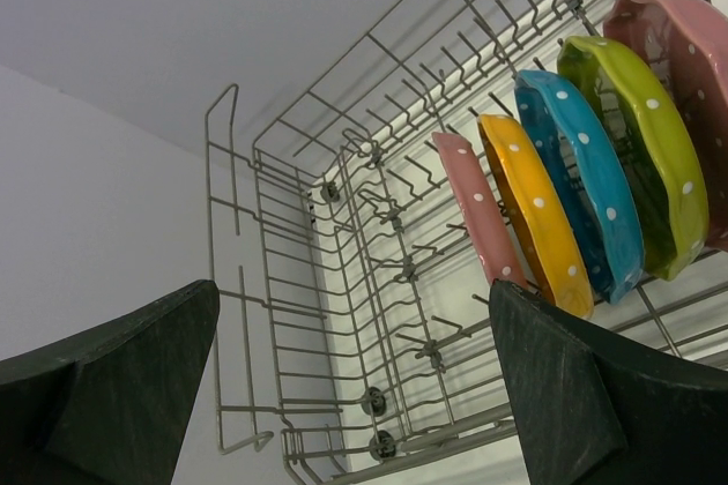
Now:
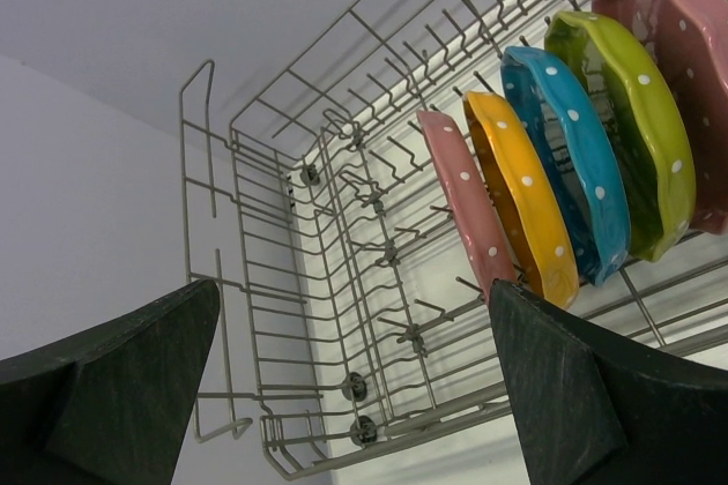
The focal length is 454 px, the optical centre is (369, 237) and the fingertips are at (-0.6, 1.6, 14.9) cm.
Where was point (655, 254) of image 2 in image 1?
[671, 273]
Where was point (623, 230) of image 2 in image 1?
[636, 249]
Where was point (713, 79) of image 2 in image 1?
[721, 102]
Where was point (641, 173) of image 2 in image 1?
[657, 191]
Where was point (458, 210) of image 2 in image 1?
[472, 231]
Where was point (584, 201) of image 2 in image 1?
[596, 220]
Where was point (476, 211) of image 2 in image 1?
[490, 232]
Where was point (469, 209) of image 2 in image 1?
[483, 229]
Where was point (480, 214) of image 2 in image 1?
[494, 235]
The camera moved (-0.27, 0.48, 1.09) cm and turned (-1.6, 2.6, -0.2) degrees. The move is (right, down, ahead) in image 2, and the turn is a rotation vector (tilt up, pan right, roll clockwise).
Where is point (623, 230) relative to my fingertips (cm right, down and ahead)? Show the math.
Match in image 1: (636, 249)
Lens distortion: small
Without the rotation = (636, 249) rotated by (1.6, -2.6, 0.2) degrees = (609, 237)
Parallax in x = 609 − 623 = -14 px
Pixels from centre = 609 − 369 = 240 px
Depth = (focal length × move right − pixels from centre × move ahead) / parallax = (454 × (-0.27) − 240 × 1.09) / (-14) = (-122.58 − 261.6) / (-14) = -384.18 / (-14) = 27.4 cm
Right of the camera ≈ 15.5 cm
Down from the camera ≈ -0.5 cm
Offset = (right, down, depth) − fingertips = (15.5, -0.5, 27.4) − (-0.6, 1.6, 14.9) = (16.1, -2.1, 12.5) cm
Would the fingertips close on that exact spot? no
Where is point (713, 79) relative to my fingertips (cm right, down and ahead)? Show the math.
Match in image 1: (721, 102)
Lens distortion: small
Without the rotation = (721, 102) rotated by (1.6, -2.6, 0.2) degrees = (692, 94)
Parallax in x = 692 − 713 = -21 px
Pixels from centre = 692 − 369 = 323 px
Depth = (focal length × move right − pixels from centre × move ahead) / parallax = (454 × (-0.27) − 323 × 1.09) / (-21) = (-122.58 − 352.07) / (-21) = -474.65 / (-21) = 22.6 cm
Right of the camera ≈ 17.4 cm
Down from the camera ≈ -8.0 cm
Offset = (right, down, depth) − fingertips = (17.4, -8.0, 22.6) − (-0.6, 1.6, 14.9) = (18.0, -9.6, 7.7) cm
Would the fingertips close on that exact spot? no
